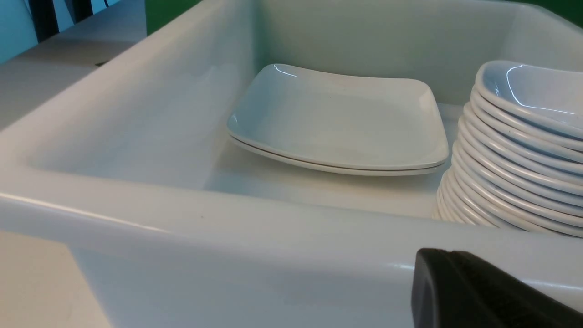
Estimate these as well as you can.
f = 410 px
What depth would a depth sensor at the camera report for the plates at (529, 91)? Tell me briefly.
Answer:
304 millimetres, roughly.
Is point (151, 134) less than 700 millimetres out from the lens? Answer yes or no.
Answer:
Yes
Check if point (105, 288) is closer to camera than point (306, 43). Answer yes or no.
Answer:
Yes
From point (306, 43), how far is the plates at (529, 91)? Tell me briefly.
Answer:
I'd say 350 millimetres.
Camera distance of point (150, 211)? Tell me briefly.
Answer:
Estimated at 158 millimetres.
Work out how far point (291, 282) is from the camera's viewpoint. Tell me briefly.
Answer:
145 millimetres, roughly.
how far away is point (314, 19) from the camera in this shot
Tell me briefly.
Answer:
Estimated at 575 millimetres.
